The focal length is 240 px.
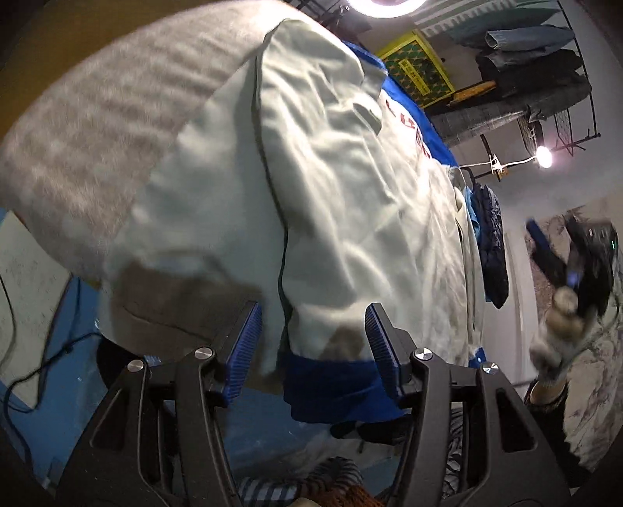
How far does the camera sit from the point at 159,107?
13.4 centimetres

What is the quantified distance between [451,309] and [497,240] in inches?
14.08

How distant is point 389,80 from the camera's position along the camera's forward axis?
18.62 inches

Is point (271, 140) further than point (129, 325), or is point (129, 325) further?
point (271, 140)

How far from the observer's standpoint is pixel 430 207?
0.365 m

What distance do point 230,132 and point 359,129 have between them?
14.7cm

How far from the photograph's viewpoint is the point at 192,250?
128mm

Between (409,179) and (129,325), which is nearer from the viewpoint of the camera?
(129,325)

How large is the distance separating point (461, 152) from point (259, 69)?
1.753 metres

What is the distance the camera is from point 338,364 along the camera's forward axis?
0.435 feet

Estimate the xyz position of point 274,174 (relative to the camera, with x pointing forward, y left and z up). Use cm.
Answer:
(15.8, 2.6, 5.0)

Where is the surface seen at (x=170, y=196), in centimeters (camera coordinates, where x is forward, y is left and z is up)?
(12.4, 8.6, 3.0)

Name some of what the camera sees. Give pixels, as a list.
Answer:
- grey textured cover [85, 129]
- clothes rack [537, 78]

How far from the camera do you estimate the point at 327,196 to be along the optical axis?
0.171 metres

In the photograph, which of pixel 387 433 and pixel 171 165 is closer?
pixel 171 165

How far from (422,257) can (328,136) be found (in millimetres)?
201

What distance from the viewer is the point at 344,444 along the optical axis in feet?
1.723

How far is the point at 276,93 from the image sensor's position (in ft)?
0.578
